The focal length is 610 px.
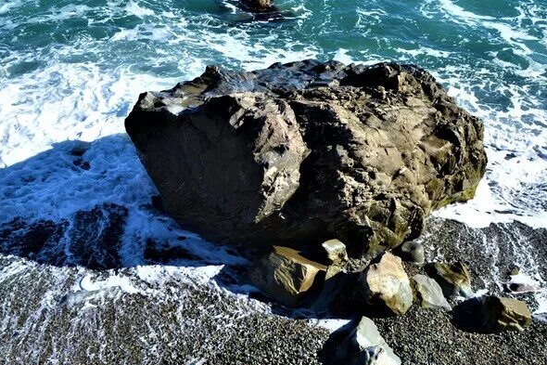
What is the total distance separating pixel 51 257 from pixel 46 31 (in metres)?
11.7

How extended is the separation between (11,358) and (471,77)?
15.5 metres

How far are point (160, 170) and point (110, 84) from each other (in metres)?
6.52

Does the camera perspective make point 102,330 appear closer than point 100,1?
Yes

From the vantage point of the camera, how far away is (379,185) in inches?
458

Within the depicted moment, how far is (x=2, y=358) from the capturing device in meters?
9.65

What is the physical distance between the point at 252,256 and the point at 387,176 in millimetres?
3006

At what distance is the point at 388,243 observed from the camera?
12.1m

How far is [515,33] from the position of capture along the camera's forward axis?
2244cm

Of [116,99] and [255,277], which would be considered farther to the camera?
[116,99]

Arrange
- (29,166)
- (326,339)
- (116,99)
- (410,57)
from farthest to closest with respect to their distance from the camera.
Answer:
(410,57) > (116,99) > (29,166) > (326,339)

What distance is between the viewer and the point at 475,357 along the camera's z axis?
9.98 metres

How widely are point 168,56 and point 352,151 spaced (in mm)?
10337

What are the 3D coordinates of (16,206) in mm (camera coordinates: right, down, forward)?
(-5473, 512, 13047)

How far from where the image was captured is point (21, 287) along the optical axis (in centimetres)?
1096

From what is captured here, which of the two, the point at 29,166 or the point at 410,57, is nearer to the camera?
the point at 29,166

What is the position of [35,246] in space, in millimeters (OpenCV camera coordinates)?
(-4641, 1248, 11987)

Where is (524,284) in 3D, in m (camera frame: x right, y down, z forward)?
(4.71, 1.91, 11.61)

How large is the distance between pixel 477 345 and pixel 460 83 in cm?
1087

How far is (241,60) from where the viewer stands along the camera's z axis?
19559 millimetres

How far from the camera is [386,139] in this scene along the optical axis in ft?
39.0

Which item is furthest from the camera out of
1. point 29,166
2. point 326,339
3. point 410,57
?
point 410,57

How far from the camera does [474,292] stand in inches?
448
